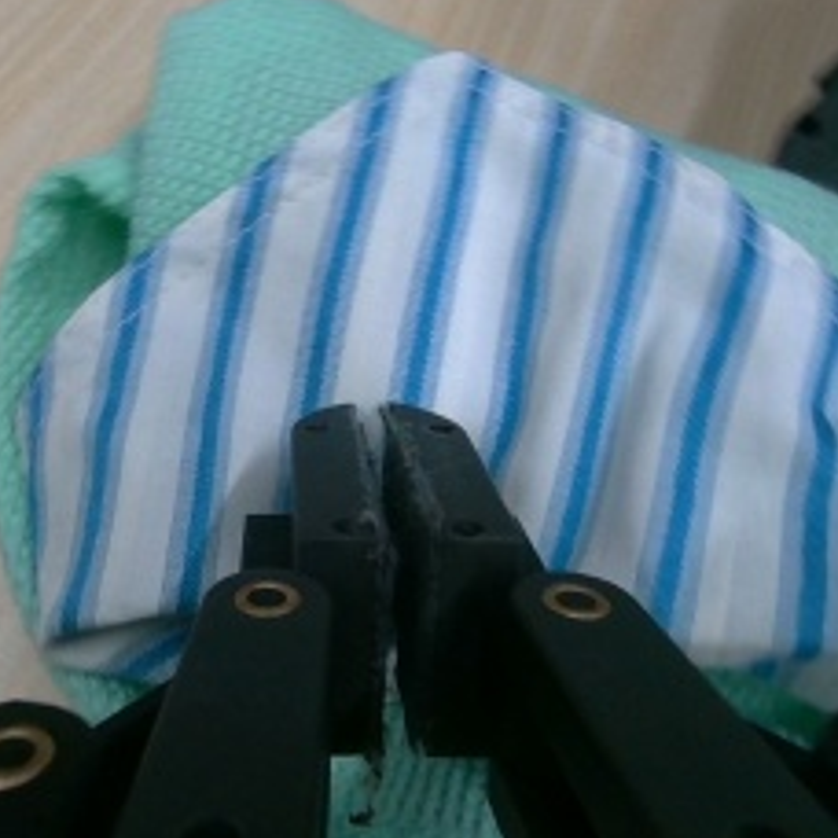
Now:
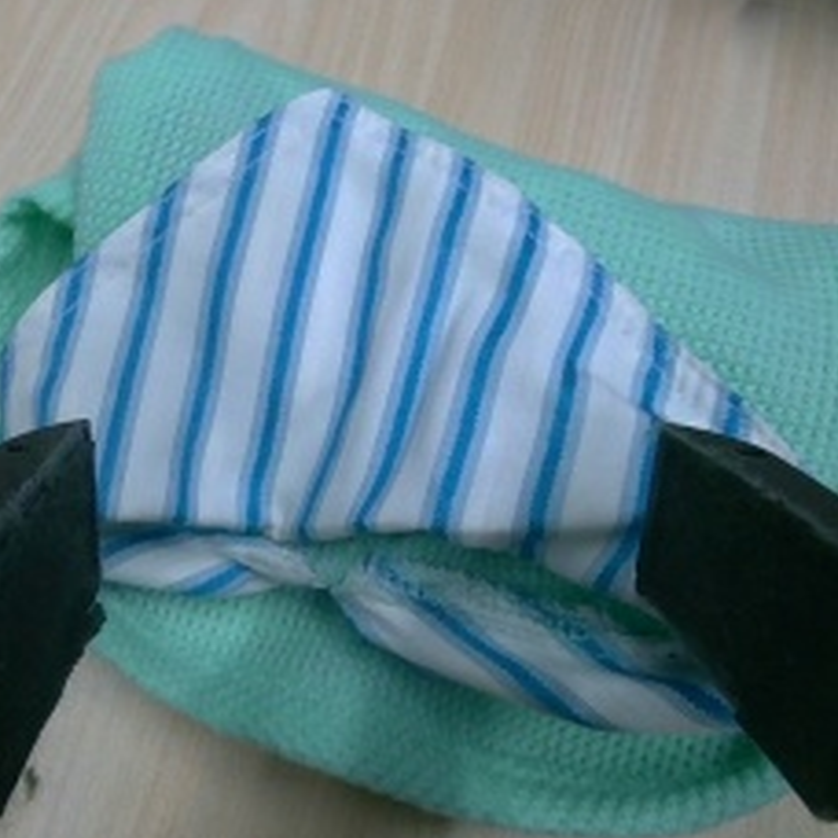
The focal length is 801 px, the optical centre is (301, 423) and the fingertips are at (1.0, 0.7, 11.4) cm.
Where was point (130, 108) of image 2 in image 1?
[212, 66]
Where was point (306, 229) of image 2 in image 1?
[441, 225]
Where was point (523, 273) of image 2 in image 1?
[743, 288]
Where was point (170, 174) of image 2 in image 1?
[262, 150]
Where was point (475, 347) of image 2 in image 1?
[686, 385]
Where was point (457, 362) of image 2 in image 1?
[662, 404]
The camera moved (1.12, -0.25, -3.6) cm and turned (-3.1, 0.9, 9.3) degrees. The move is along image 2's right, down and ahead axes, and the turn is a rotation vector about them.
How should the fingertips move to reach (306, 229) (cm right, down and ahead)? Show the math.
In image 1: (441, 225)
Lens distortion: small
Corrected for the turn = (441, 225) rotated by (3.1, -0.9, -9.3) degrees = (392, 160)
Disparity in x = 392 - 306 = 86 px
Pixels from centre = 392 - 301 = 91 px
Depth = (focal length * move right - pixels from centre * move ahead) / disparity = (801 * 1.12 - 91 * (-3.6)) / 86 = (897.12 - (-327.6)) / 86 = 1224.72 / 86 = 14.2 cm
Right of the camera = (x - centre x) * depth / focal length = (306 - 301) * 14.2 / 801 = 0.1 cm
Down from the camera = (y - centre y) * depth / focal length = (229 - 423) * 14.2 / 801 = -3.4 cm
From the fingertips = (right, down, depth) - fingertips = (0.1, -3.4, 14.2) - (1.0, 0.7, 11.4) = (-0.9, -4.1, 2.8) cm
Would closing now pinch that exact spot? no
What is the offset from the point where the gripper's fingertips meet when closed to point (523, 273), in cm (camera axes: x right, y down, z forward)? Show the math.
In image 1: (743, 288)
Lens distortion: small
Corrected for the turn = (743, 288) rotated by (3.1, -0.9, -9.3) degrees = (701, 175)
Disparity in x = 701 - 523 = 178 px
Pixels from centre = 701 - 301 = 400 px
Depth = (focal length * move right - pixels from centre * move ahead) / disparity = (801 * 1.12 - 400 * (-3.6)) / 178 = (897.12 - (-1440)) / 178 = 2337.12 / 178 = 13.1 cm
Right of the camera = (x - centre x) * depth / focal length = (523 - 301) * 13.1 / 801 = 3.6 cm
Down from the camera = (y - centre y) * depth / focal length = (273 - 423) * 13.1 / 801 = -2.5 cm
From the fingertips = (right, down, depth) - fingertips = (3.6, -2.5, 13.1) - (1.0, 0.7, 11.4) = (2.6, -3.2, 1.7) cm
Would closing now pinch that exact spot? no
